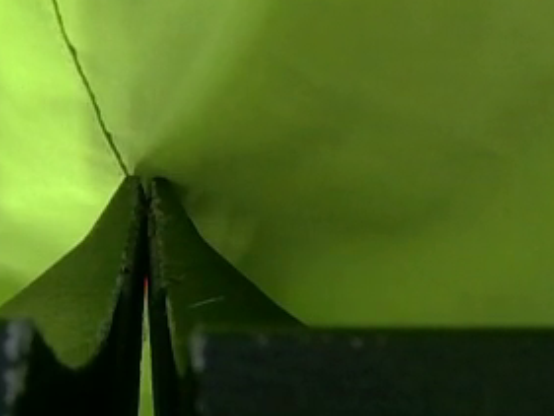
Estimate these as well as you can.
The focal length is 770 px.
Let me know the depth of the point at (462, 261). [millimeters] 143 mm
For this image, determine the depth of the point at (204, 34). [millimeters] 134 mm
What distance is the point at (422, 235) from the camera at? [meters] 0.142 m
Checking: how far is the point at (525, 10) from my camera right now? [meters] 0.121 m
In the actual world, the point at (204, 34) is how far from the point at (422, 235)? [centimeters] 5.2 cm
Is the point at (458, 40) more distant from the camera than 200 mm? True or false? False
